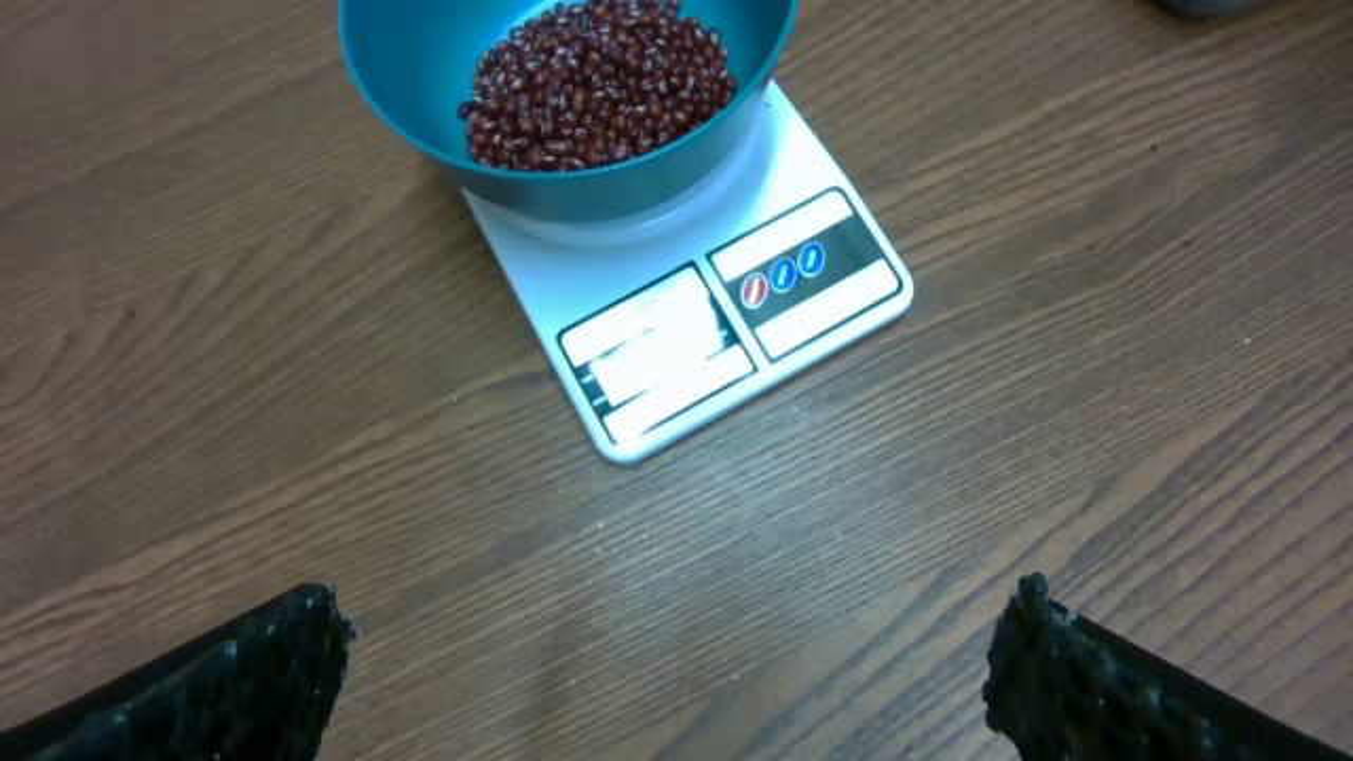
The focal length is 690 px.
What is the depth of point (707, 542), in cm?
28.2
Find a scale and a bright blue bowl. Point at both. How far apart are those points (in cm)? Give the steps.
Scale: pixel (692, 297), depth: about 29.3 cm
Bright blue bowl: pixel (415, 41), depth: about 27.9 cm
Gap in the image plane: about 15.3 cm
Depth gap = 29.3 - 27.9 = 1.4 cm
Distance = sqrt(gap in the image plane^2 + depth gap^2) = sqrt(15.3^2 + 1.4^2) = 15.4 cm
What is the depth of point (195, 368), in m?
0.323
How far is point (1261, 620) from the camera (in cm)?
25.9
